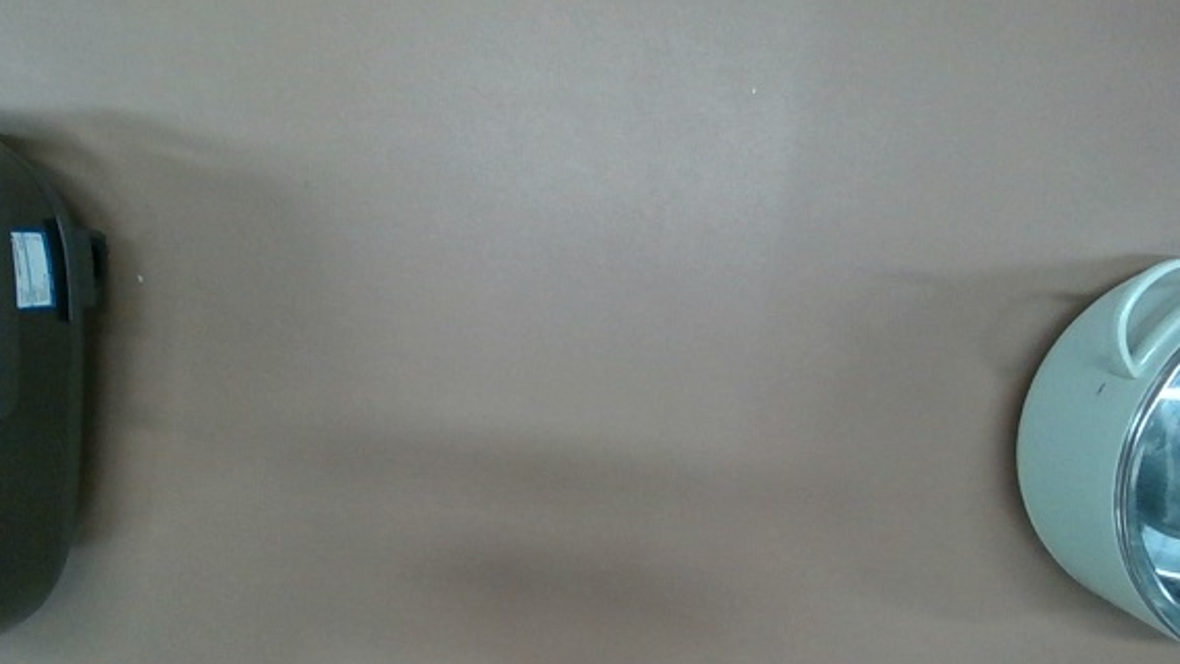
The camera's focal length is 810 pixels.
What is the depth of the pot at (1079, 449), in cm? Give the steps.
Actual size ≈ 20.1 cm
Edges: (1131, 279), (1131, 615)
Size in the image = 615 - 279 = 336 px
Distance from the camera = focal length · actual size / size in the image = 810 · 20.1 / 336 = 48.5 cm
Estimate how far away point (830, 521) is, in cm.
58.3
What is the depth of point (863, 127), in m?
0.531
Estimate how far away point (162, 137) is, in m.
0.542
